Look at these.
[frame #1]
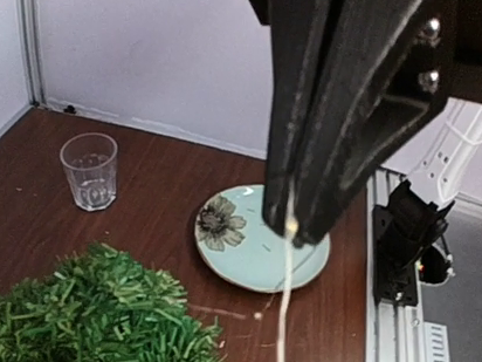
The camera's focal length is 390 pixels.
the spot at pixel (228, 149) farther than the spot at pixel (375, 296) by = 23.8 centimeters
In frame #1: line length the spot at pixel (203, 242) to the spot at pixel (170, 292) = 30.4 centimeters
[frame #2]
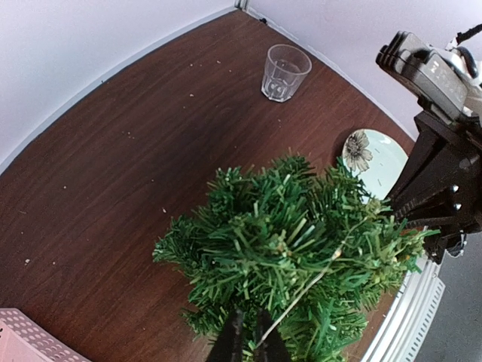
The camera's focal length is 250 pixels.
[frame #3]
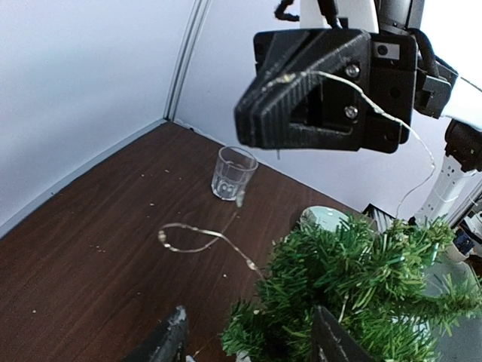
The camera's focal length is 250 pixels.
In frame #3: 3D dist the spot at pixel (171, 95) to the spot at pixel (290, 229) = 52.7 centimeters
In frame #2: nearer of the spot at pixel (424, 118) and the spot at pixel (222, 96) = the spot at pixel (424, 118)
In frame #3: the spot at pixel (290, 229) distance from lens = 53.8 centimeters
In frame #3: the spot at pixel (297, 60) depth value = 9.3 centimeters
